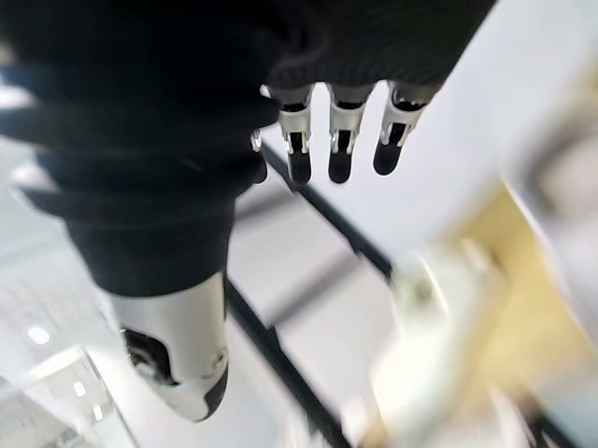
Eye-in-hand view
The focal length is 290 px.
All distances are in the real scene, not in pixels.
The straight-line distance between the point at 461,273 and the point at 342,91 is 33 cm.
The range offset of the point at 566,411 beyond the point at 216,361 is 32 cm.
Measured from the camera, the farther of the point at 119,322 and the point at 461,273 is the point at 461,273.
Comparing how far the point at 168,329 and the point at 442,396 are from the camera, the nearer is the point at 168,329.
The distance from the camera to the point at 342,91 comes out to 10 cm.
